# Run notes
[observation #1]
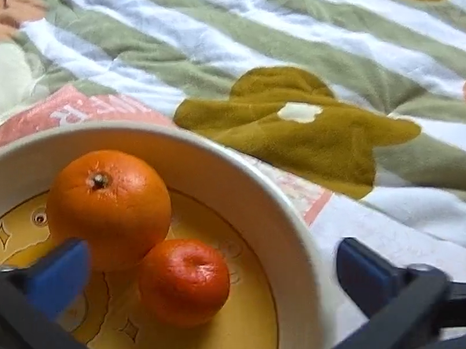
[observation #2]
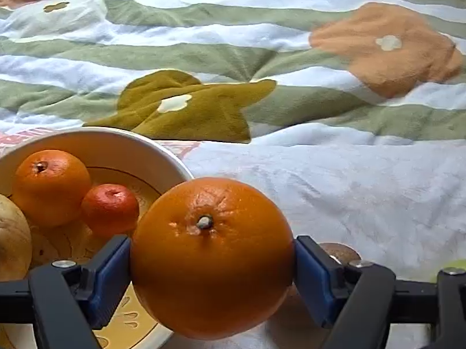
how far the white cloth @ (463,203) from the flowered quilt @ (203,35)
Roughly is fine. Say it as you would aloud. fifty-nine centimetres
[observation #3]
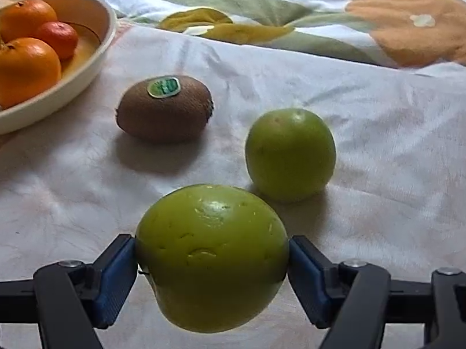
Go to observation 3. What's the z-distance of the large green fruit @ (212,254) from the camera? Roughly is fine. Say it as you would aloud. twelve centimetres
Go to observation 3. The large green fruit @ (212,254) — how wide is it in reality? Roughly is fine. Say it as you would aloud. four centimetres
